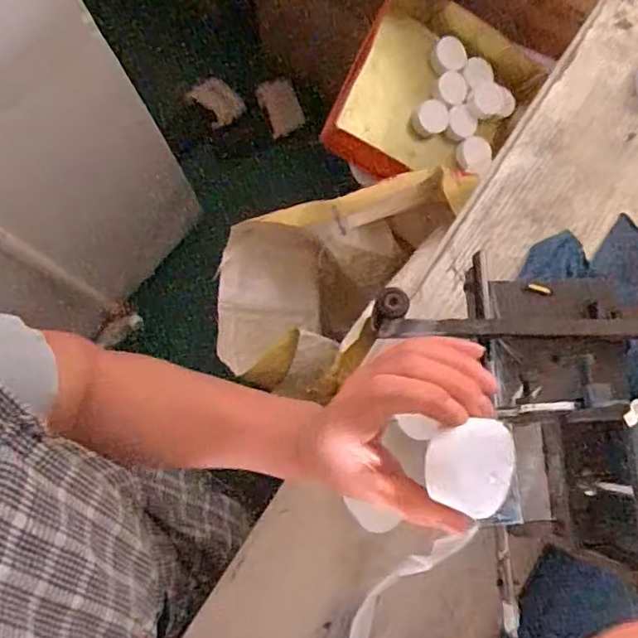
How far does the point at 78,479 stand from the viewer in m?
0.310

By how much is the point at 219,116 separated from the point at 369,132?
1.875 ft

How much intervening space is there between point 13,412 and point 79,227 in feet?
2.289

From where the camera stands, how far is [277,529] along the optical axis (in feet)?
1.503

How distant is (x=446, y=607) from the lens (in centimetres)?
45.3

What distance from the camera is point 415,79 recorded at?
35.31 inches

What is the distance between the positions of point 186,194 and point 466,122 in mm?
470

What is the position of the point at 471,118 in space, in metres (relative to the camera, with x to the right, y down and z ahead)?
(0.226, -0.297, 0.875)

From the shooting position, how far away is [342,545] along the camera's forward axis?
45.5cm

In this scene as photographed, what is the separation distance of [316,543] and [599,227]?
35.9cm

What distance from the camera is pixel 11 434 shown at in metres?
0.272

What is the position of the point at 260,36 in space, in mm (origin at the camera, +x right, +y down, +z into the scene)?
(-116, -561, 1173)

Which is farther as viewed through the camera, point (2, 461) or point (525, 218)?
point (525, 218)

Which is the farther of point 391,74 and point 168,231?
point 168,231

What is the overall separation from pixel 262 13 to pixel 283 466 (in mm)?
1009

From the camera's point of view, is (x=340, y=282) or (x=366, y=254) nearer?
(x=366, y=254)

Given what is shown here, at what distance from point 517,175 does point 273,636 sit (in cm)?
43.0

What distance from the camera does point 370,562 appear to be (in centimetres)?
45.1

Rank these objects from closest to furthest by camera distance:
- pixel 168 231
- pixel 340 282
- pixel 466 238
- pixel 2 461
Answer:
pixel 2 461, pixel 466 238, pixel 340 282, pixel 168 231

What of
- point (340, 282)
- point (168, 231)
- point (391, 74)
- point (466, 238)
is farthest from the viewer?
point (168, 231)

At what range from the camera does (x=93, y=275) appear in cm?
99.2

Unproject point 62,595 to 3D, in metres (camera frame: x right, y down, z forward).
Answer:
(-0.125, 0.135, 0.289)

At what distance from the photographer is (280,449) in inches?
15.24
